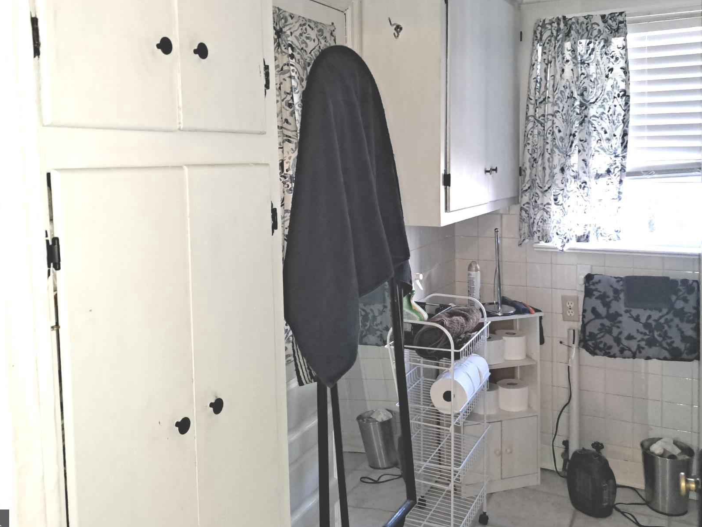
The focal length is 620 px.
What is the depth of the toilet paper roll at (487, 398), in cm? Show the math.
Opposite edges: (488, 382), (488, 415)
Physical size ≈ 14.7 cm
Size in the image = 415 − 382 = 33 px
Depth = focal length × physical size ÷ size in the image = 620 × 14.7 ÷ 33 = 276.2 cm
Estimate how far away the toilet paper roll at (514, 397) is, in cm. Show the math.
Opposite edges: (512, 378), (512, 412)
Physical size ≈ 14.7 cm
Size in the image = 412 − 378 = 34 px
Depth = focal length × physical size ÷ size in the image = 620 × 14.7 ÷ 34 = 268.1 cm
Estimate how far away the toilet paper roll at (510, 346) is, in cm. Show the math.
Opposite edges: (496, 335), (524, 335)
Physical size ≈ 12.2 cm
Size in the image = 524 − 496 = 28 px
Depth = focal length × physical size ÷ size in the image = 620 × 12.2 ÷ 28 = 270.1 cm
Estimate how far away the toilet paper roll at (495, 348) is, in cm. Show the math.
Opposite edges: (494, 334), (494, 364)
Physical size ≈ 12.8 cm
Size in the image = 364 − 334 = 30 px
Depth = focal length × physical size ÷ size in the image = 620 × 12.8 ÷ 30 = 264.5 cm
